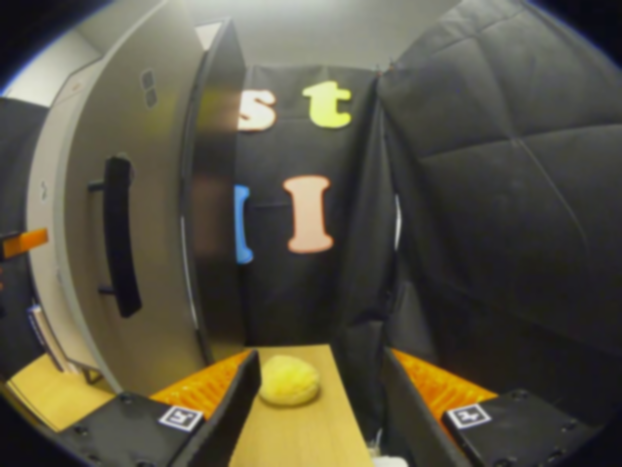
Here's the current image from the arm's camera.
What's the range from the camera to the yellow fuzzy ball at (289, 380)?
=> 493 mm.
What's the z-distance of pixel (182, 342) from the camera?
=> 315 mm.
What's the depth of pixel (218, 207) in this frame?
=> 509 mm.
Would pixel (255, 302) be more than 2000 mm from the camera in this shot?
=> Nope.
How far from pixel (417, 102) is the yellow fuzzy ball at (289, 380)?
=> 939 mm.
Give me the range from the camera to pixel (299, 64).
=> 885 mm.
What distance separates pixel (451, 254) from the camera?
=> 557 mm.
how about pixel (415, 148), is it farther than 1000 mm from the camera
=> Nope.
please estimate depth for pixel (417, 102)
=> 612 mm.
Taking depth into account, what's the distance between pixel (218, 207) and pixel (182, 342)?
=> 318 mm.
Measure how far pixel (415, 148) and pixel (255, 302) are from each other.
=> 811 mm.
